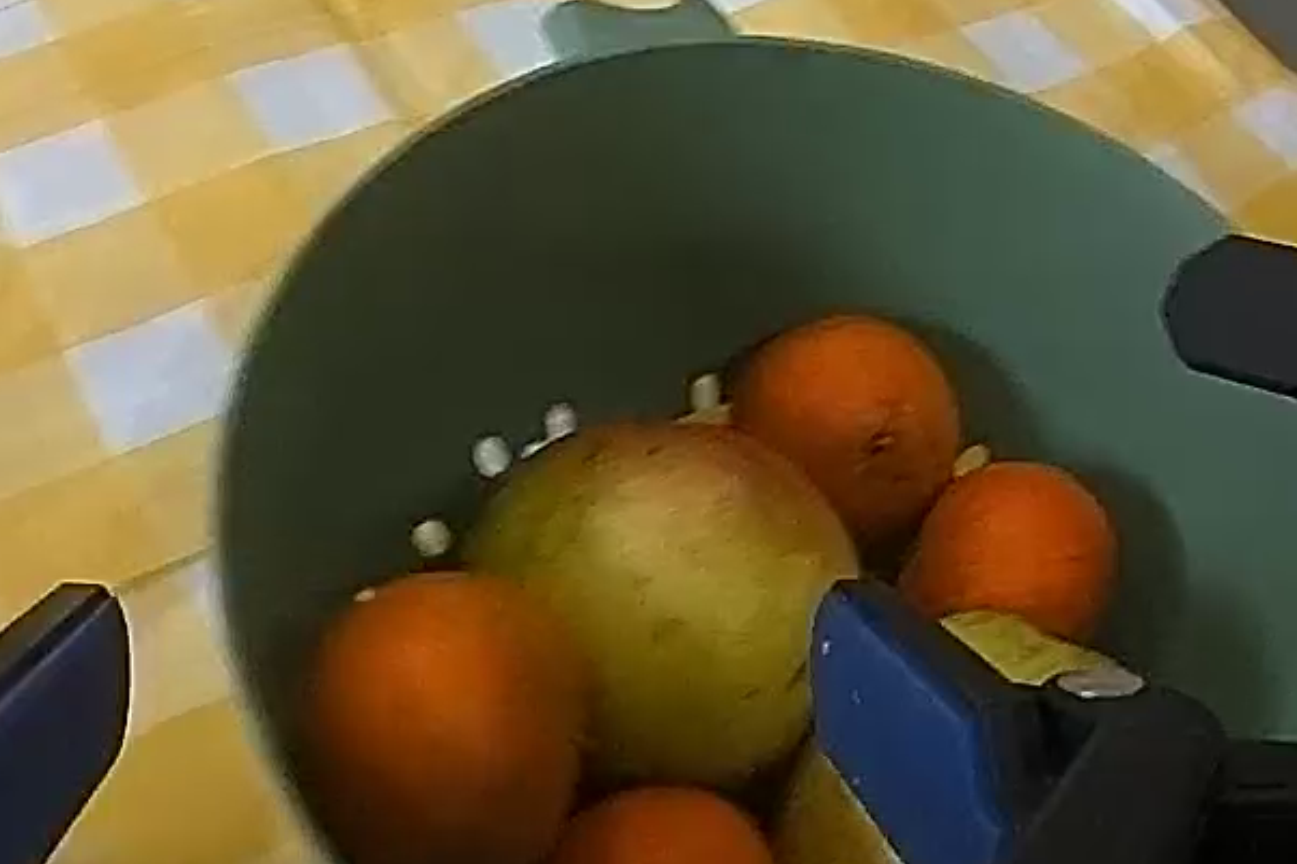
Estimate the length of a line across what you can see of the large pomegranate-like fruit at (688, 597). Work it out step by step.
True size: about 6.1 cm
Endpoints: (588, 429), (785, 758)
Size in the image = sqrt((785 - 588)^2 + (758 - 429)^2) = 383 px
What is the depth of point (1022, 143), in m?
0.283
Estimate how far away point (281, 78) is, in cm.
37.1
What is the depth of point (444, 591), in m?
0.220
